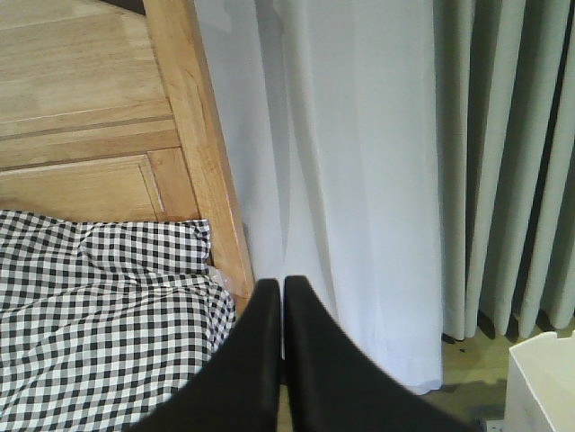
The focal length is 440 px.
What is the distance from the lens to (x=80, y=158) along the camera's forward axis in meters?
0.80

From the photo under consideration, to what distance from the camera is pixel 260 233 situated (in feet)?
3.13

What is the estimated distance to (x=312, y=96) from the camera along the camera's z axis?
77.6 centimetres

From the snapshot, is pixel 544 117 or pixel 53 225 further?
pixel 544 117

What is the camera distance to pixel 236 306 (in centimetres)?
90.0

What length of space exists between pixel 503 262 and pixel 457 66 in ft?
1.74

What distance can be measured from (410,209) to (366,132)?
18.3 cm

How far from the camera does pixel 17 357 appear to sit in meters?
0.66

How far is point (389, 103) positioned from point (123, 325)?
0.59 meters

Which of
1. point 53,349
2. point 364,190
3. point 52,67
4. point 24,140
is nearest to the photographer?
point 53,349

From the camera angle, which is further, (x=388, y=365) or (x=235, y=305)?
(x=388, y=365)

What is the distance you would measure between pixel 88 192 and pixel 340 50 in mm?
524

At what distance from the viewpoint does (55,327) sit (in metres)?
0.68

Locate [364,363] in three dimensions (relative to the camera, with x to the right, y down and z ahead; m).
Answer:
(0.015, 0.029, 0.078)

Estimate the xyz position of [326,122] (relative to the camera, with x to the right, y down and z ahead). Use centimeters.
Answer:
(8.9, -13.6, 81.1)

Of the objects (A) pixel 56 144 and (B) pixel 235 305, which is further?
(B) pixel 235 305

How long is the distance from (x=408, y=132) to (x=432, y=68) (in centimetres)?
11.9

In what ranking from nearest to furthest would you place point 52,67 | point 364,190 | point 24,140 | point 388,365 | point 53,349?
point 53,349, point 52,67, point 24,140, point 364,190, point 388,365

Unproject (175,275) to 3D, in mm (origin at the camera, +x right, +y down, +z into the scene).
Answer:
(-183, 141, 809)

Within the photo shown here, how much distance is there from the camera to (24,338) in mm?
671

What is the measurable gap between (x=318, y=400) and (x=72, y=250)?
0.82 meters

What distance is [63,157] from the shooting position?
31.43 inches

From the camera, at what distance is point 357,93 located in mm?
825
